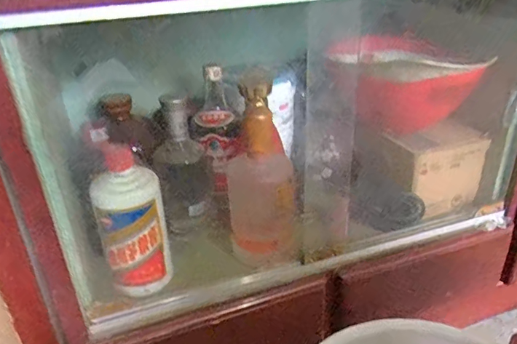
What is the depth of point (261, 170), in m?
0.52
